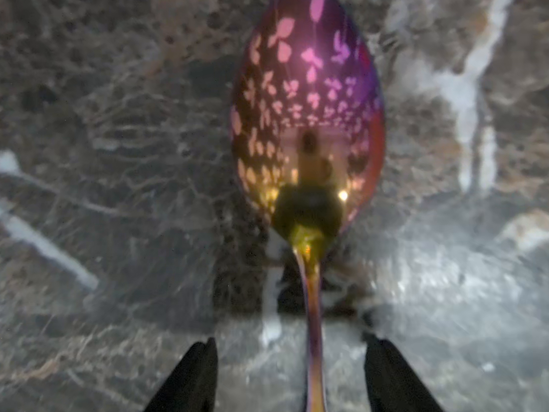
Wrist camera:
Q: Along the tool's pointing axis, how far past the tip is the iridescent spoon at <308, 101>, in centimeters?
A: Approx. 0.8cm
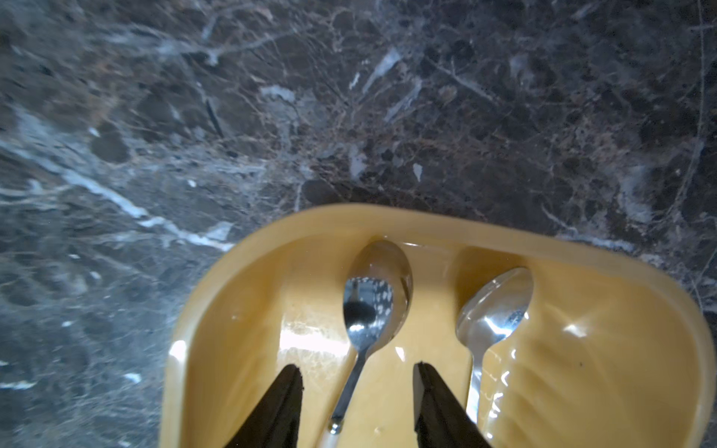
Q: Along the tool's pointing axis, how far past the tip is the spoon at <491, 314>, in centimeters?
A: Approx. 2.9cm
